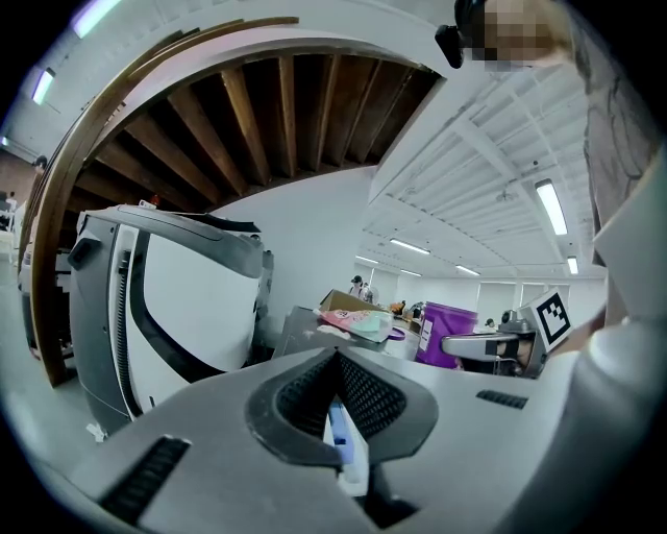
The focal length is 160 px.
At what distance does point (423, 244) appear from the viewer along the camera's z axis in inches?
148.06

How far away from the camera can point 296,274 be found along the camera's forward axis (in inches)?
59.59

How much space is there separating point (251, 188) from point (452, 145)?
6.985 feet

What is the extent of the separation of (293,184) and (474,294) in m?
6.541

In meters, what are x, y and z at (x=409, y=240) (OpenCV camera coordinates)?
(2.004, -0.733, 3.806)

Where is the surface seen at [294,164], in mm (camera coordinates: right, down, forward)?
(-363, -1018, 1347)

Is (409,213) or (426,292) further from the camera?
(426,292)

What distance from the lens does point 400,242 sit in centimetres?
383.3

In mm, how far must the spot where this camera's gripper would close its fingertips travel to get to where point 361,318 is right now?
444

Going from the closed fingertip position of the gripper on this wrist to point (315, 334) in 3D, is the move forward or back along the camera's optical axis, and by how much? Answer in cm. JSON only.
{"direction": "forward", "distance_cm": 31.7}

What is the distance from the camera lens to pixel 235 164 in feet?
3.613

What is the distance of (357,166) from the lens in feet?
5.369

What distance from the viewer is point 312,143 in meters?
1.138

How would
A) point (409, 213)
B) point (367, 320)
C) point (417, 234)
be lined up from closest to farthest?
point (367, 320) < point (409, 213) < point (417, 234)

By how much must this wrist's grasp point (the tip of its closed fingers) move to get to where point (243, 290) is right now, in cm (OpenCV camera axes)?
(-25.7, 0.8, 29.7)

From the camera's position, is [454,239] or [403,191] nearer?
[403,191]

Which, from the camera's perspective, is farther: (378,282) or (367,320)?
(378,282)

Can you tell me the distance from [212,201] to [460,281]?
7.228m

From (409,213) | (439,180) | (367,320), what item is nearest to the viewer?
(367,320)

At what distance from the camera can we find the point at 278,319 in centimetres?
147.4

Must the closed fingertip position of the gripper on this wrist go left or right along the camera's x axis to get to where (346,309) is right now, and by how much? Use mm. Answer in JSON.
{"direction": "right", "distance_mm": 96}

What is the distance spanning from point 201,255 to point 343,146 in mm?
1552

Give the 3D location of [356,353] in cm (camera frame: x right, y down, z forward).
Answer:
(1.8, 6.1, 10.4)

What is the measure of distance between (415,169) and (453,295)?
17.872 feet

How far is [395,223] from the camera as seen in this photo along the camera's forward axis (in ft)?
10.561

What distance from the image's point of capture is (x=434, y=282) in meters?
5.824

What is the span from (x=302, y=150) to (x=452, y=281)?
658.8cm
